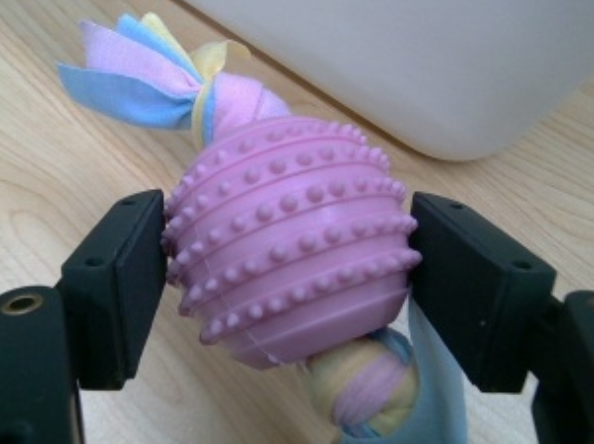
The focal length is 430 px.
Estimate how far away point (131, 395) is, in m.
0.150
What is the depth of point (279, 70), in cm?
20.9
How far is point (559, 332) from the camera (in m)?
0.065
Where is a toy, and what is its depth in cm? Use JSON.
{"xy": [289, 229], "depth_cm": 8.0}
